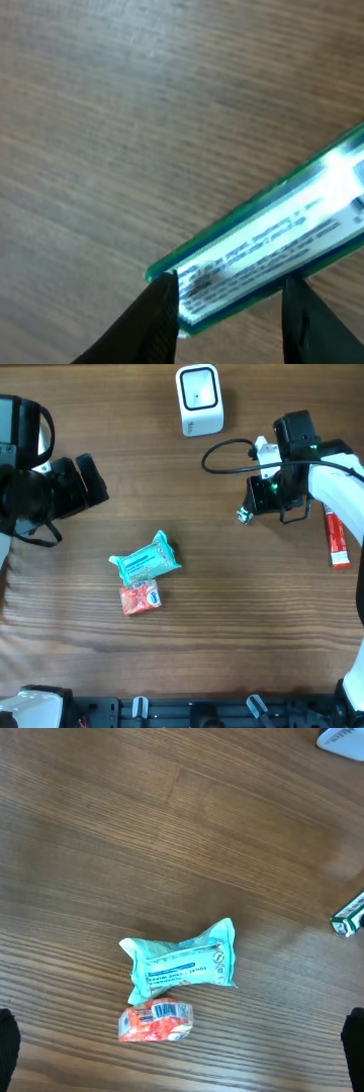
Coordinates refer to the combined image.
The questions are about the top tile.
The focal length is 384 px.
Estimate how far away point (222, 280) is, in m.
0.098
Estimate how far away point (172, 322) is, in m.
0.089
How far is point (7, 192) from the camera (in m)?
0.164
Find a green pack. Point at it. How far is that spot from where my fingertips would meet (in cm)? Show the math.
Where the fingertips would meet: at (228, 291), depth ≈ 9.5 cm
Green pack: at (339, 195), depth ≈ 8.4 cm
Ahead = object depth - fingertip depth = 8.4 - 9.5 = -1.1 cm
Right of the fingertips ≈ 2.4 cm
Down from the fingertips ≈ -2.5 cm
Straight-line distance = √(ahead² + right² + down²) = √((-1.1)² + 2.4² + (-2.5)²) = 3.6 cm
